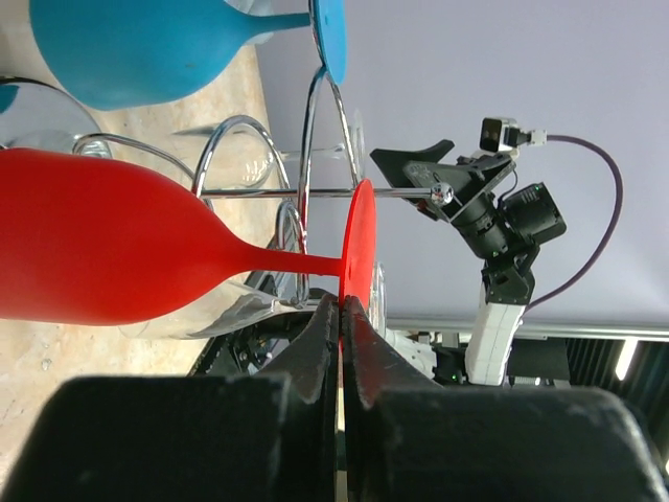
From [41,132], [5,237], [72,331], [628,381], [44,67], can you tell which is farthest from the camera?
[628,381]

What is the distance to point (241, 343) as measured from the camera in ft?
2.162

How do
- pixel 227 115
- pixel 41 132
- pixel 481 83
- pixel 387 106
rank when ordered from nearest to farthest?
pixel 41 132
pixel 227 115
pixel 481 83
pixel 387 106

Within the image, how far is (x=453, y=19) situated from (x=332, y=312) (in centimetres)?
74.5

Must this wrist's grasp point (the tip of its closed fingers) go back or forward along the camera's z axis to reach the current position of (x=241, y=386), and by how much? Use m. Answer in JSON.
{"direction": "back", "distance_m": 0.115}

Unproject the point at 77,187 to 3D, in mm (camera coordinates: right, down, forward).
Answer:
(-103, -25, 158)

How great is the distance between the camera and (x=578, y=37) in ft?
2.234

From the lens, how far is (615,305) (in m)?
0.933

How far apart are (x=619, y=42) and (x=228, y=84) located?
0.646m

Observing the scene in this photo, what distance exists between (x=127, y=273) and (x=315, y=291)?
55.5 cm

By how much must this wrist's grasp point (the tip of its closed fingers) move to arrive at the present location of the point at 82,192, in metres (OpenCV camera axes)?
(-0.101, -0.042, 0.008)

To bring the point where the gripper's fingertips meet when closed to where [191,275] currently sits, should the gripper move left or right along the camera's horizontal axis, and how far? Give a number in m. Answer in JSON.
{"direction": "left", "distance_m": 0.059}

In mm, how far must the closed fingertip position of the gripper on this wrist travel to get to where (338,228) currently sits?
821

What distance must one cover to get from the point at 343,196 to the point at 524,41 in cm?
63.1

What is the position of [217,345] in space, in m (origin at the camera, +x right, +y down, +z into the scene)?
(-0.181, 0.140, 0.606)

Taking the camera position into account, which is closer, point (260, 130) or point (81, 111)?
point (260, 130)

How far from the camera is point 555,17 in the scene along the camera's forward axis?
2.206 ft

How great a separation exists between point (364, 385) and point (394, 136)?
0.808 meters

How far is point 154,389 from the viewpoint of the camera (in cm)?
3.4

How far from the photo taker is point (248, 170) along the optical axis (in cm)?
36.6

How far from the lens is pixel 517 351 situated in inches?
42.46

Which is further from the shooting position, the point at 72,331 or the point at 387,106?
the point at 387,106

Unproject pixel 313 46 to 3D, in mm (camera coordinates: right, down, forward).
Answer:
(-50, -387, 767)

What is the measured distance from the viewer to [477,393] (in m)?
0.033

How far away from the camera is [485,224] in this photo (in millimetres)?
511

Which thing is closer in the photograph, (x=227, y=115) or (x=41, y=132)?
(x=41, y=132)

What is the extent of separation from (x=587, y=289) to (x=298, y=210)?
0.935 m
